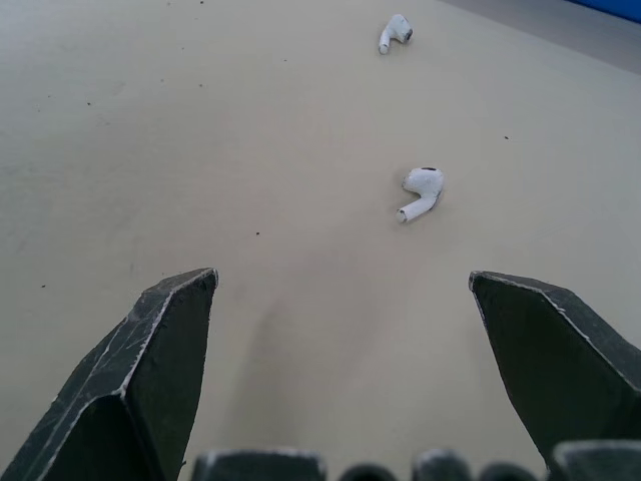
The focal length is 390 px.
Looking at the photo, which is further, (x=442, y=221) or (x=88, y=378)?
(x=442, y=221)

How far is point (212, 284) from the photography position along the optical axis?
101 mm

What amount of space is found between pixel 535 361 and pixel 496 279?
0.067ft

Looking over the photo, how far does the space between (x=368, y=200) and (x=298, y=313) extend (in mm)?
58

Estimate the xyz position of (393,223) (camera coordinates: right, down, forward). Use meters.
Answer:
(0.028, -0.007, 0.156)

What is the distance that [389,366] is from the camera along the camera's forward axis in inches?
4.76

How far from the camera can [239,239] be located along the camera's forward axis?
0.14 metres

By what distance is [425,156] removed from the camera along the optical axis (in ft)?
0.59

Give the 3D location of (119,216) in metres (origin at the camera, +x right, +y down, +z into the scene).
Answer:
(-0.076, -0.009, 0.145)

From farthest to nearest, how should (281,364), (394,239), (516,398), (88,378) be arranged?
(394,239)
(281,364)
(516,398)
(88,378)

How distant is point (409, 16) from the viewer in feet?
0.84

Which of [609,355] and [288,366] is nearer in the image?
[609,355]

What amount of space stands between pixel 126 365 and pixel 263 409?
6.0 centimetres

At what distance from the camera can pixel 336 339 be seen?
0.13 meters

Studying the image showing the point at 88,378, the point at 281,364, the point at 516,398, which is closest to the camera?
the point at 88,378

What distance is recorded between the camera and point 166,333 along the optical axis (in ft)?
0.23

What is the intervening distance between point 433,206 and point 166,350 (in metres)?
0.12

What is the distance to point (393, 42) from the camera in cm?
23.5

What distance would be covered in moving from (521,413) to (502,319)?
0.02m

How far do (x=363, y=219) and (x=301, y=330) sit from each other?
5.2cm

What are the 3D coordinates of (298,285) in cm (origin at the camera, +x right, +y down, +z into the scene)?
(-0.8, 1.5, 13.7)

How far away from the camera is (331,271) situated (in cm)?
14.2

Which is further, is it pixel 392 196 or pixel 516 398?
pixel 392 196
